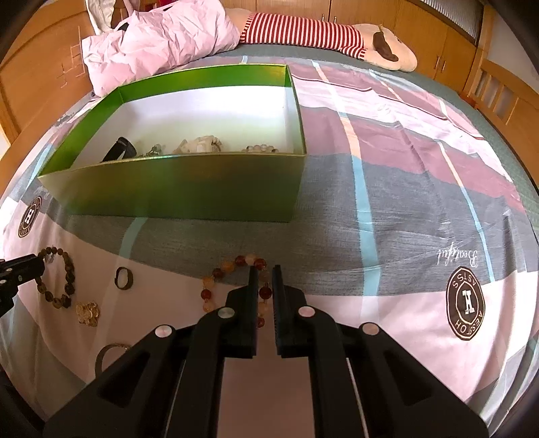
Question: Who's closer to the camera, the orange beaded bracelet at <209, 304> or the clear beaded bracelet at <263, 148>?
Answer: orange beaded bracelet

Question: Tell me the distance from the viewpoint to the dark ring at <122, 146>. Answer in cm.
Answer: 19.8

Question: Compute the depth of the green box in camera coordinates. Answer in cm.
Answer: 27.0

